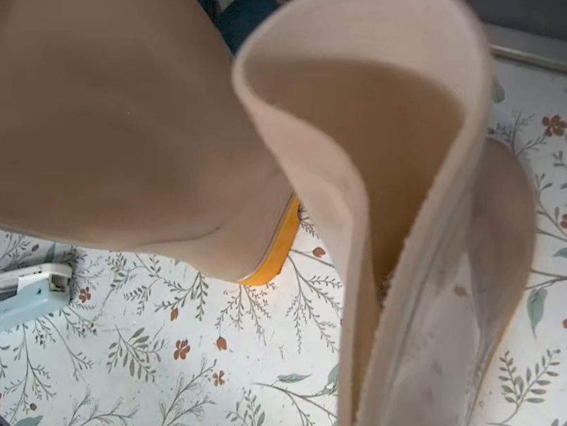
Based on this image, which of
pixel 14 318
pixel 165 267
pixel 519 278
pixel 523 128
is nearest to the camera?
pixel 519 278

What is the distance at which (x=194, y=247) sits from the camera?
0.319 metres

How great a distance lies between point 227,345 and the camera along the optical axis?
40.4 cm

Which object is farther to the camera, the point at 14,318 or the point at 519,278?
the point at 14,318

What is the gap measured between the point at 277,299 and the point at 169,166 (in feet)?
0.507

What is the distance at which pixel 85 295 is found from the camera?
489mm

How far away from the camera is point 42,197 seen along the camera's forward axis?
0.772 ft

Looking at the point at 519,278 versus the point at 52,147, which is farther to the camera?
the point at 519,278

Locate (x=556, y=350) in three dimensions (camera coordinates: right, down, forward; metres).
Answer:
(0.187, 0.088, 0.293)

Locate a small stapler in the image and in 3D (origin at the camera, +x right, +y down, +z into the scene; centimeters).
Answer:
(21, 292), at (-24.0, 7.1, 48.5)

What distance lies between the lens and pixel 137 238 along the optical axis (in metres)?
0.282

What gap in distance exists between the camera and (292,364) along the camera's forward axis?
1.226 ft

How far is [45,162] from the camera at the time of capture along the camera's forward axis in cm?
23.5

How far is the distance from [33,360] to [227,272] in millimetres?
251

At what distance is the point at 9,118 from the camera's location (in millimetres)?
220

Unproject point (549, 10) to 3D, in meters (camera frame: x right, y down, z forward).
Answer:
(0.221, -0.156, 0.363)

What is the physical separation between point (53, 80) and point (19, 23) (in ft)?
0.080

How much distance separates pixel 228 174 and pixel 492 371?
221mm
